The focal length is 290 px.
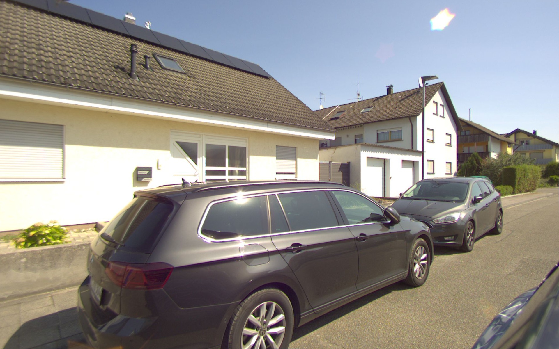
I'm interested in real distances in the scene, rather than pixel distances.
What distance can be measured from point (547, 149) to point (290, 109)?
6929 cm

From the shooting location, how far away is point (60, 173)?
6.70m

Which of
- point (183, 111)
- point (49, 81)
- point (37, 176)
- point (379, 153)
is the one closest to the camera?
point (49, 81)

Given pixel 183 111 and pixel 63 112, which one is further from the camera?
pixel 183 111

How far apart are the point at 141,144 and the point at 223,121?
7.88 ft

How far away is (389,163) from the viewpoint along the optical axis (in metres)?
16.0

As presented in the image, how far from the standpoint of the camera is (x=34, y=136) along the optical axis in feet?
21.0

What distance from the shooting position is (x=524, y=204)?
1537 cm

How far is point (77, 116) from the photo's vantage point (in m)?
6.88

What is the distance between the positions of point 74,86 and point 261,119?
16.9 ft

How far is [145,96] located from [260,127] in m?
3.77

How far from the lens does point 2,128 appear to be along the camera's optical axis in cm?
605

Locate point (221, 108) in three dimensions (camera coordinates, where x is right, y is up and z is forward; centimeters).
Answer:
(-164, 184, 880)

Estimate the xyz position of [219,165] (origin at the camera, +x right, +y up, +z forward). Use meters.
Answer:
(-1.87, 0.19, 9.50)

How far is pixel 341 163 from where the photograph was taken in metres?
14.1

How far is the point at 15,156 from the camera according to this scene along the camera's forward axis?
243 inches

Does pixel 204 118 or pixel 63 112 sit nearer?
pixel 63 112

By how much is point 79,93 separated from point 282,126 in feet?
20.2

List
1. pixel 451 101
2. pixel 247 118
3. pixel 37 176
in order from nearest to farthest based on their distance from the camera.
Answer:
pixel 37 176, pixel 247 118, pixel 451 101

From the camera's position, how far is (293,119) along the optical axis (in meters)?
11.1

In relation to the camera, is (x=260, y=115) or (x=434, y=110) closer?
(x=260, y=115)

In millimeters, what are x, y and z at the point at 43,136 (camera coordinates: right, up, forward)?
(-5218, 743, 6504)

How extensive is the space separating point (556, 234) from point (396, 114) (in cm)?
2018
